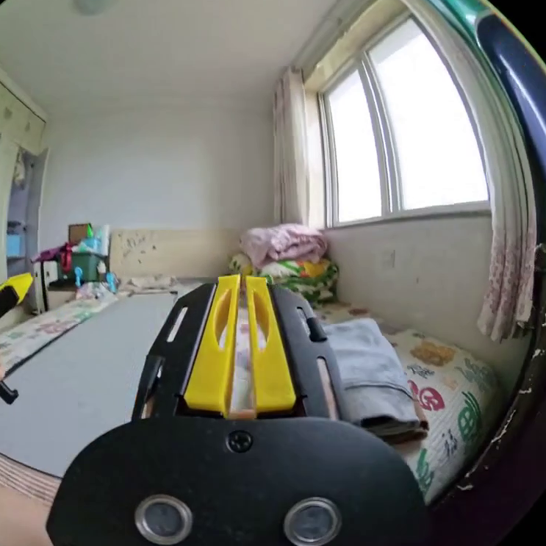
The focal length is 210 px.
Operator: From where the camera sits, does the spot at pixel <346, 203> lie nearer than the spot at pixel <148, 261>? (yes/no)
Robot: yes
Operator: I need to know which of the spot at pixel <308, 134> and the spot at pixel <189, 186> is farther from the camera.
Robot: the spot at pixel <189, 186>
Operator: Using depth, how far is the spot at pixel <267, 266> from the spot at pixel <308, 134>?
Robot: 1.70 meters
Operator: Tell me the distance from the camera to the spot at pixel <267, 266>.
Robot: 1.51 meters
Operator: What's the camera depth reading for the spot at pixel <202, 202>?
Robot: 2.85 meters
Operator: Depth to the spot at pixel <187, 270>, please.
Robot: 2.94 meters
